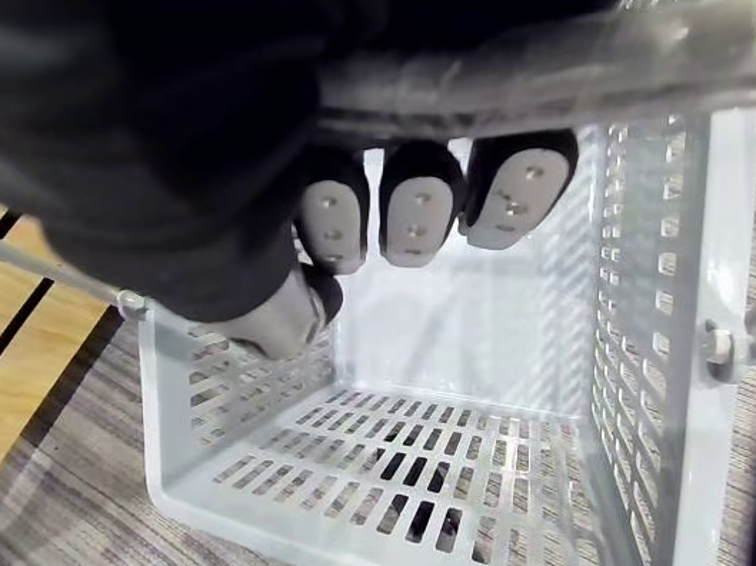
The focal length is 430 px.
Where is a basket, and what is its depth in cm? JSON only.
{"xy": [503, 428], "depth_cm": 32.7}
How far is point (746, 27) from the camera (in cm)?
4.9
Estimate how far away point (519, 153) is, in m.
0.077
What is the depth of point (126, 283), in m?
0.072
